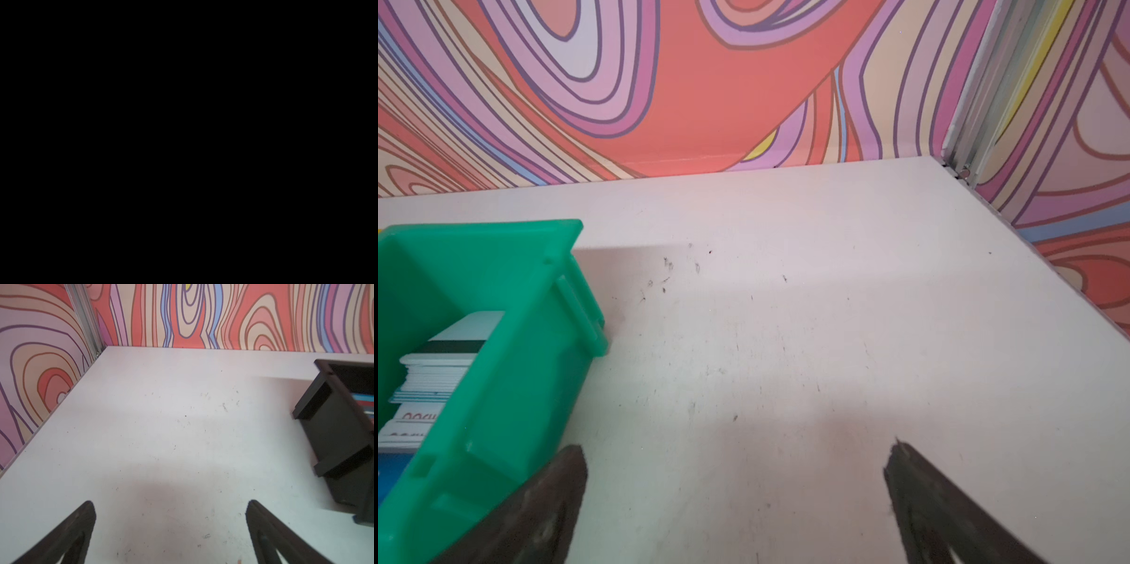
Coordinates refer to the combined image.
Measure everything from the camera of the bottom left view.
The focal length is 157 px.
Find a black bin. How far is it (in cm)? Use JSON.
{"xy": [333, 434], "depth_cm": 18.1}
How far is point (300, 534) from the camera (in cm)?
15.8
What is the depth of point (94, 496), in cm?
19.2
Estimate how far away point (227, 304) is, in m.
0.38
